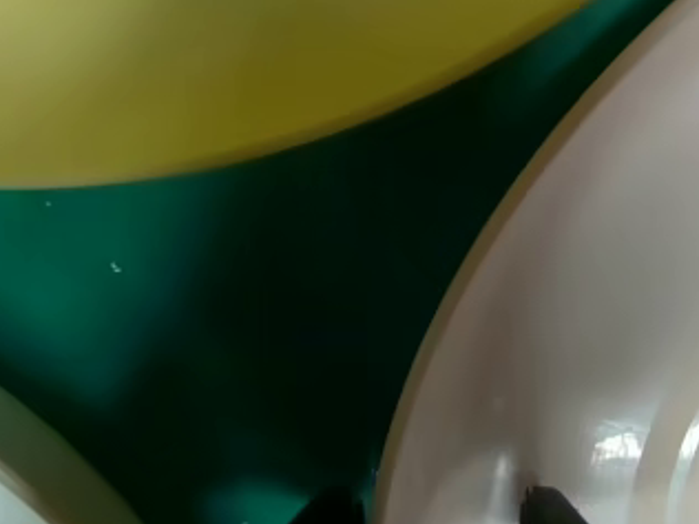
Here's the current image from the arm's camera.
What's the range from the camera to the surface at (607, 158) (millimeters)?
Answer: ~80mm
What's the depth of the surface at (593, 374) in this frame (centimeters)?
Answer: ~8.8cm
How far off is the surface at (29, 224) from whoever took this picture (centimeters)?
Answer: ~9.5cm
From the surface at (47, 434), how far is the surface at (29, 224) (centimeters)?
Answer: ~2.7cm
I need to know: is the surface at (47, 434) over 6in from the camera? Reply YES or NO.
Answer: NO
